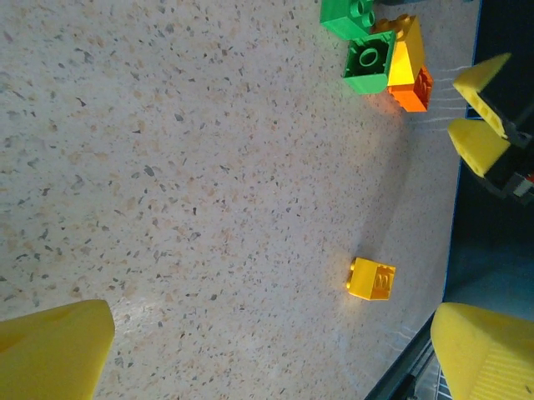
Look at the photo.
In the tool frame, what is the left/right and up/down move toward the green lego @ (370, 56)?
6.9 cm right, 5.9 cm up

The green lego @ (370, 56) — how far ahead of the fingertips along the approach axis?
~18.6 cm

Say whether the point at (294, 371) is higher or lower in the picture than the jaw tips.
lower

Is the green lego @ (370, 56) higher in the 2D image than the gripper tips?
yes

